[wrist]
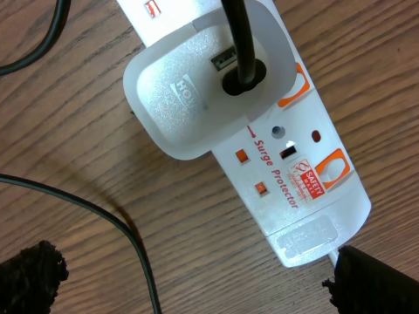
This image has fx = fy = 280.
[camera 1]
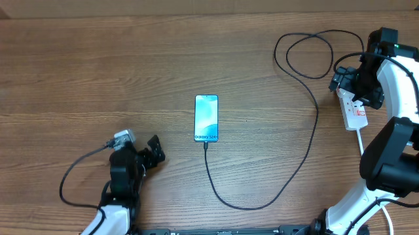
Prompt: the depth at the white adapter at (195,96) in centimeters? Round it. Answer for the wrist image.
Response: ~12 centimetres

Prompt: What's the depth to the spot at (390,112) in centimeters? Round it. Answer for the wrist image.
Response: ~18 centimetres

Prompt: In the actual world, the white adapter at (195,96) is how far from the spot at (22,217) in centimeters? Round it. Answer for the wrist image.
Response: ~16 centimetres

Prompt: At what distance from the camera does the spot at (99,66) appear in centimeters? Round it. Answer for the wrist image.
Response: ~17 centimetres

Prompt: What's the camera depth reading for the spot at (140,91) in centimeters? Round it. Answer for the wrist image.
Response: ~12 centimetres

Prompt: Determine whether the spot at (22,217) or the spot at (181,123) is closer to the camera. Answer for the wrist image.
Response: the spot at (181,123)

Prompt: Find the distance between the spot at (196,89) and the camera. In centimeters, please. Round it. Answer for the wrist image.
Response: ~12 centimetres

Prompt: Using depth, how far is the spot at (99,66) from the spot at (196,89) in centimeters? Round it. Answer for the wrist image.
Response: ~8 centimetres

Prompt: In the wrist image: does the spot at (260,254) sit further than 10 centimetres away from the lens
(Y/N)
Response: Y

